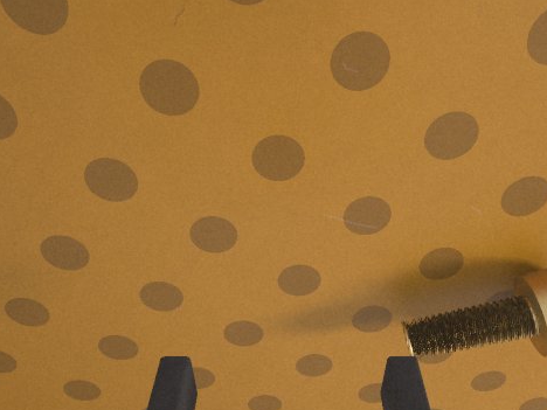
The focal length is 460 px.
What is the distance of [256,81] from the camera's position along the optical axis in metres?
0.131

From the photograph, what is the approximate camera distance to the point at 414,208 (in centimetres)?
15.7

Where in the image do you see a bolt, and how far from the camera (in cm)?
(532,313), 16.0 cm

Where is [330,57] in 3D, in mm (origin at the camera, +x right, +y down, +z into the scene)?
(16, -41, 127)

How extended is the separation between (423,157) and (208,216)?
7.5 centimetres

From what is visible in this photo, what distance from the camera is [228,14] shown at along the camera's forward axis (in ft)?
0.397

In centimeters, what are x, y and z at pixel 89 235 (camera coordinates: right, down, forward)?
(-6.5, 1.1, 16.5)

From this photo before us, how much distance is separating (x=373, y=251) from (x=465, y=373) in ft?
0.307

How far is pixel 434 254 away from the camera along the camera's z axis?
0.169 meters

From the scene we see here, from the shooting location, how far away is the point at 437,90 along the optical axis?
0.132m

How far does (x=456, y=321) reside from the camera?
0.552ft

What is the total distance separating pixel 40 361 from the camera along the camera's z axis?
206 mm

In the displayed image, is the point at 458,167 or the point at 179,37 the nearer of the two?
the point at 179,37

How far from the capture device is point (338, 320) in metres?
0.191

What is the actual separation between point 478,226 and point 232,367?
4.86 inches

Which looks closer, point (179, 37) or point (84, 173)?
point (179, 37)

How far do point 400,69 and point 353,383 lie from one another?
0.152 metres
